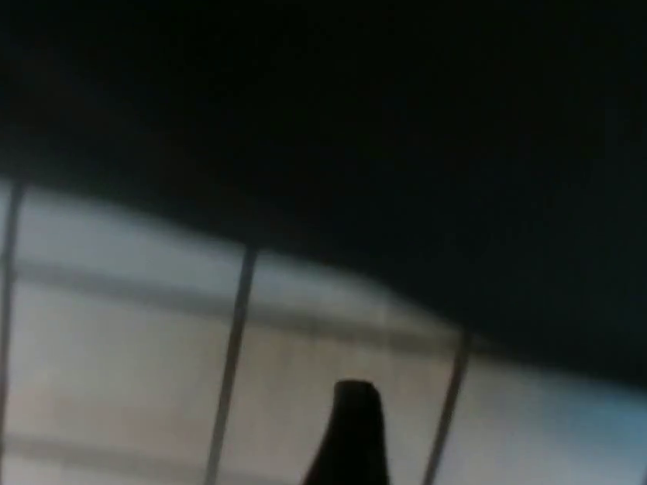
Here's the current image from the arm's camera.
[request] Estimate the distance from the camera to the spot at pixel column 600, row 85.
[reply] 0.134 m
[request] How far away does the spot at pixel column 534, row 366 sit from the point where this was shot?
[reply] 0.150 m
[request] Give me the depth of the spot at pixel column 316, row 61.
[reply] 0.136 m
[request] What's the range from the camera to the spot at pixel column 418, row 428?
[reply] 0.155 m
